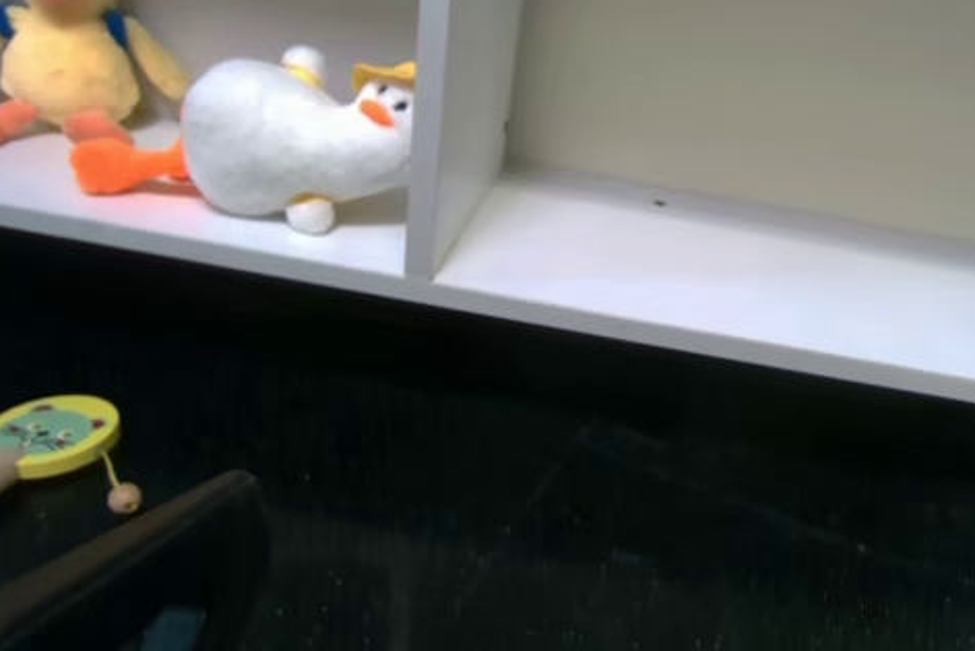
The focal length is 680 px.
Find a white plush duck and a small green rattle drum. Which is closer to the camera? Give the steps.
White plush duck: pixel (296, 135), depth: about 31.3 cm
Small green rattle drum: pixel (25, 449), depth: about 28.4 cm
Comparison: 28.4 < 31.3
Answer: small green rattle drum
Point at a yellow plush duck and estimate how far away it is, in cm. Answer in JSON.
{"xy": [46, 27], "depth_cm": 37.4}
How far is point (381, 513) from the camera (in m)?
0.301
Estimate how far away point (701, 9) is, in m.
0.438
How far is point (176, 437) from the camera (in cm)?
32.1
